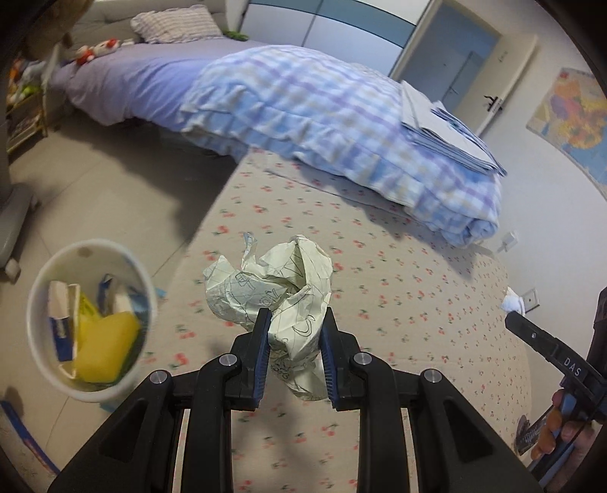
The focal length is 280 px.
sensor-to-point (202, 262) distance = 0.242m
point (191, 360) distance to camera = 0.183m
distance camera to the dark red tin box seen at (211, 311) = not visible
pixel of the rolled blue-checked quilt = (341, 125)
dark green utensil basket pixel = not visible
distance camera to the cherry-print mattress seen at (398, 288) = 0.322m
